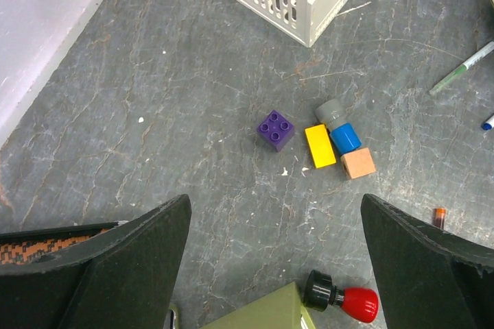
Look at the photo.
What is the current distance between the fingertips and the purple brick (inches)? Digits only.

7.8

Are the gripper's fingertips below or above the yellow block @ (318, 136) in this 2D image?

below

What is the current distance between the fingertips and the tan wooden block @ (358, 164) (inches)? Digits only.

8.2

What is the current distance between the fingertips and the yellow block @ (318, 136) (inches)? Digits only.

8.7

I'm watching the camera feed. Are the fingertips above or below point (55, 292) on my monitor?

above

